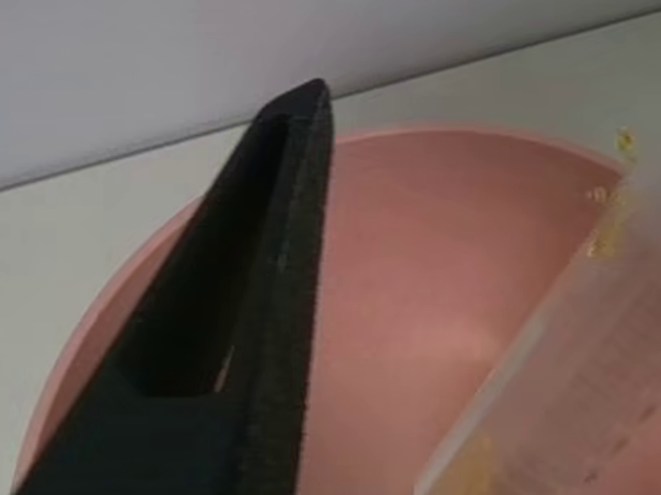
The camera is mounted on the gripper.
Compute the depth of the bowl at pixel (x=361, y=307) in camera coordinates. It's roughly 23.4 centimetres from the lens.
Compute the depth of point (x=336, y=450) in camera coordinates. It's roughly 23.6 centimetres from the lens.
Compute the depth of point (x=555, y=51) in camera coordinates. It's roughly 29.6 centimetres from the lens.
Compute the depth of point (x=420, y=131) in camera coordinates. It's roughly 20.1 centimetres from the lens.
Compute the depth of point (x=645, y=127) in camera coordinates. It's roughly 28.1 centimetres from the lens.
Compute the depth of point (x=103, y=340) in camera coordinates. It's roughly 19.4 centimetres from the lens.
